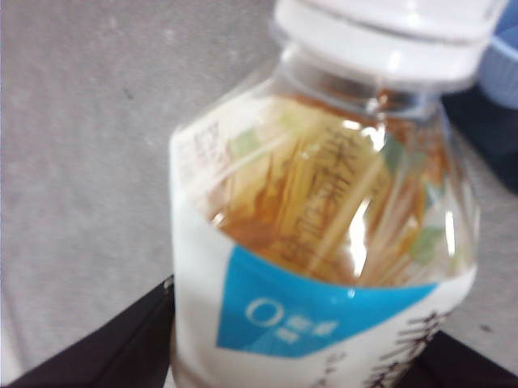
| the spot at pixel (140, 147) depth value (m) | 0.39 |
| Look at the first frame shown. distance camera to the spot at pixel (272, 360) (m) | 0.07 |
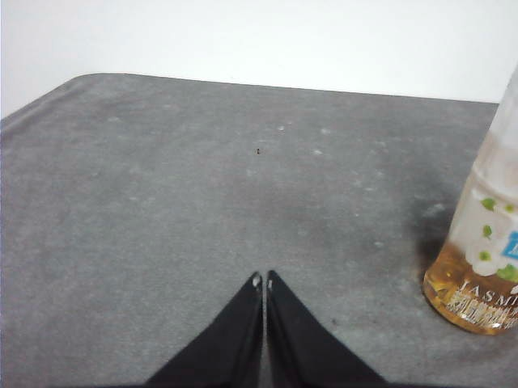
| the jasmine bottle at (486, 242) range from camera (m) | 0.21 |
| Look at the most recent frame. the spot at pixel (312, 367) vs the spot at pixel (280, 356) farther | spot at pixel (280, 356) |
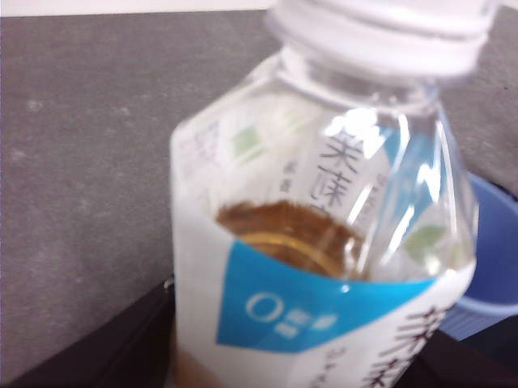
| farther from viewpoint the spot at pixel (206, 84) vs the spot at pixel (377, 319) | spot at pixel (206, 84) |
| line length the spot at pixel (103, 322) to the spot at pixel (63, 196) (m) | 0.11 |
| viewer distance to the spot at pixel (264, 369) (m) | 0.07 |
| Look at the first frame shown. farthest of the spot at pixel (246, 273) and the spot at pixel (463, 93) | spot at pixel (463, 93) |
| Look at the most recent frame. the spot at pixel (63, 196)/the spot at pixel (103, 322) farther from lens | spot at pixel (63, 196) |
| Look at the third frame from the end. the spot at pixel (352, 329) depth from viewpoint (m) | 0.07 |
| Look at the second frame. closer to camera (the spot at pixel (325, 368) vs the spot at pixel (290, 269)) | spot at pixel (325, 368) |
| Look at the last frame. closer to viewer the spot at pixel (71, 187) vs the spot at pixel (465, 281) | spot at pixel (465, 281) |
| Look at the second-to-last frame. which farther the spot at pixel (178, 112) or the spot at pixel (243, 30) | spot at pixel (243, 30) |
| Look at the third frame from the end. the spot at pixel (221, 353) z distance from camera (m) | 0.07 |
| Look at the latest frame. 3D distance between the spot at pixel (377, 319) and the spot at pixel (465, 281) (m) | 0.11 |
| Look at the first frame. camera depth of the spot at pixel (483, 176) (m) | 0.25 |
